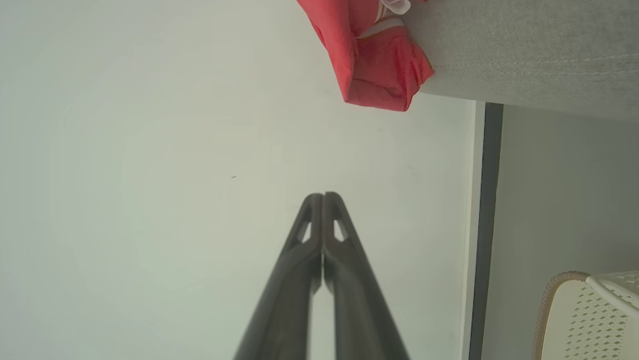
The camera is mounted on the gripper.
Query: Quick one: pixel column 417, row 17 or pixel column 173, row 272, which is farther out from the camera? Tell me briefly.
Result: I'd go with pixel column 173, row 272.
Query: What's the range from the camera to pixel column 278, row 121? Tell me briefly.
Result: I'd estimate 59.7 cm.
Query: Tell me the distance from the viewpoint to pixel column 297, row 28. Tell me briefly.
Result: It's about 55.8 cm away.
